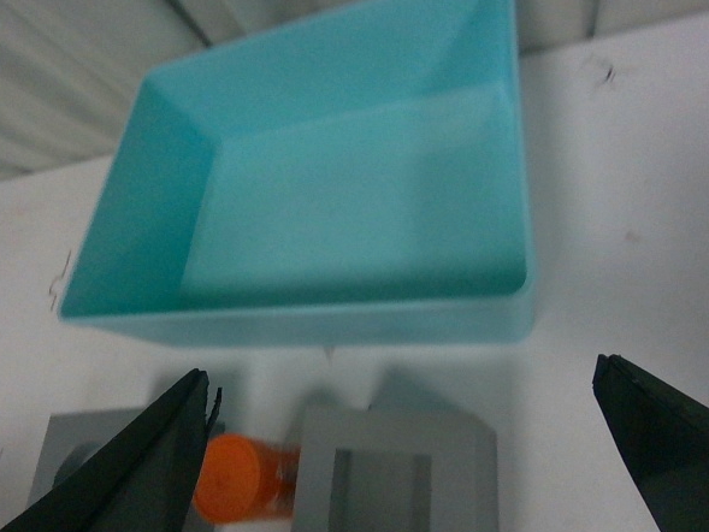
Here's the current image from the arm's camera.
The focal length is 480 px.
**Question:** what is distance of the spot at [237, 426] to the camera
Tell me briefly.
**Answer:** Roughly 357 millimetres.

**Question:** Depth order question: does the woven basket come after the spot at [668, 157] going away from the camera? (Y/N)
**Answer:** I can't spot any woven basket.

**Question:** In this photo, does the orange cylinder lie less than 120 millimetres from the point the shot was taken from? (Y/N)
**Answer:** N

